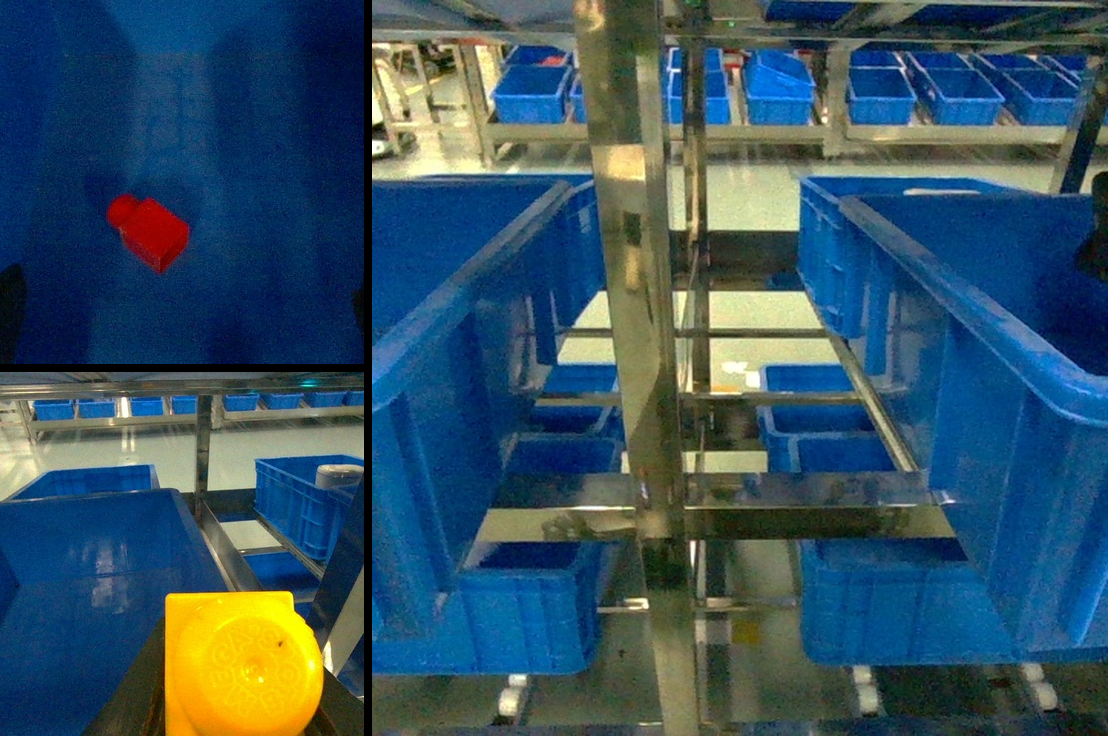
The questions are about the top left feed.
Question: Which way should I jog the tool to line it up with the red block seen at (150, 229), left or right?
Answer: Left

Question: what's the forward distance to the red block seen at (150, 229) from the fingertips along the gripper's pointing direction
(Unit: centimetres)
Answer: 14.1 centimetres

